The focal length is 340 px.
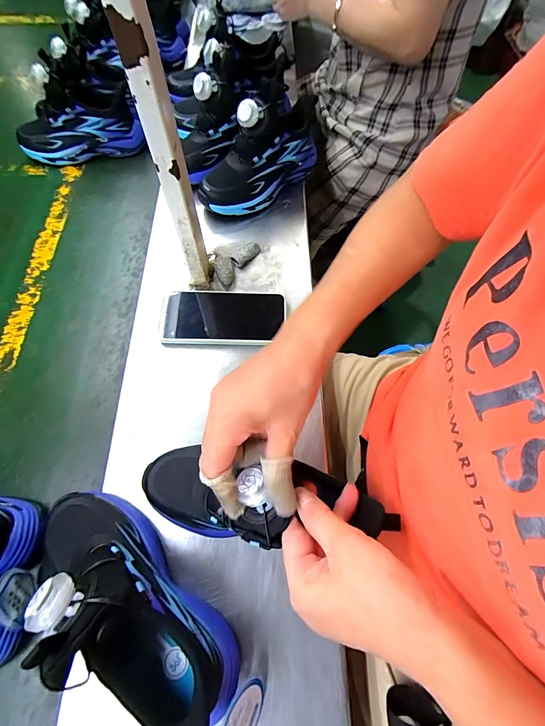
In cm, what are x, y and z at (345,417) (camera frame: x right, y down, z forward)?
(9.3, 6.9, 42.6)

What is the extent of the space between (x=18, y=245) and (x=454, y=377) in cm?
63.1

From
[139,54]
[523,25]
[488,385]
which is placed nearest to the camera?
[488,385]

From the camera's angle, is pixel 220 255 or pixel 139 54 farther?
pixel 220 255

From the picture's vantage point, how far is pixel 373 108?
27.76 inches

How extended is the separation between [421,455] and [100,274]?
488 mm

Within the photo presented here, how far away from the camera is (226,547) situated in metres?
0.326

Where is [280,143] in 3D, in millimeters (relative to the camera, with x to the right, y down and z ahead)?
(11, -317, 487)

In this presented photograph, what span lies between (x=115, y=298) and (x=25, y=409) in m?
0.184

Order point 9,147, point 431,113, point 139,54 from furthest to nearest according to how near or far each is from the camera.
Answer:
point 9,147 → point 431,113 → point 139,54

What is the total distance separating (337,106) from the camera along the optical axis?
756mm

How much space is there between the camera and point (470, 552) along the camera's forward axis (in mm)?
183

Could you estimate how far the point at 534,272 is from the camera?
15.2 cm

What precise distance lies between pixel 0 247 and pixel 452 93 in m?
0.893

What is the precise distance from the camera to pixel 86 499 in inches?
12.25

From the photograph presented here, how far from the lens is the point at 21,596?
1.009 ft

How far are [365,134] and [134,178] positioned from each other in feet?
1.636

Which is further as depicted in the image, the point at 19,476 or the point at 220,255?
the point at 220,255

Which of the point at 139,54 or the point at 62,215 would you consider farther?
the point at 62,215

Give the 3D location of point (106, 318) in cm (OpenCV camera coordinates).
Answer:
(-23.2, -6.2, 46.9)

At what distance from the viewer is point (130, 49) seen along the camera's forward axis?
0.777 feet

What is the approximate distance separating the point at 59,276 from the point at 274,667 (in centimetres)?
54.8

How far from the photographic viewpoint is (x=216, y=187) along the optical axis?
49.2 cm
